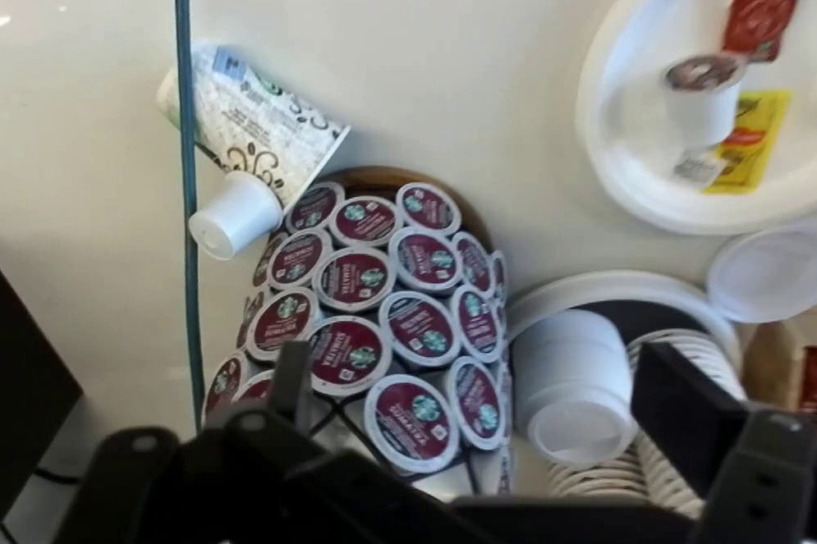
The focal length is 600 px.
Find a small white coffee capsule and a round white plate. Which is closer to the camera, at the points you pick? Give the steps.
Small white coffee capsule: at (235, 215), depth ≈ 38.3 cm
Round white plate: at (600, 131), depth ≈ 42.3 cm
Depths: 38.3 < 42.3
Answer: small white coffee capsule
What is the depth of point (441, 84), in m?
0.429
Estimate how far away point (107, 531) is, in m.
0.087
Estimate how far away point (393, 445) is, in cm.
29.5
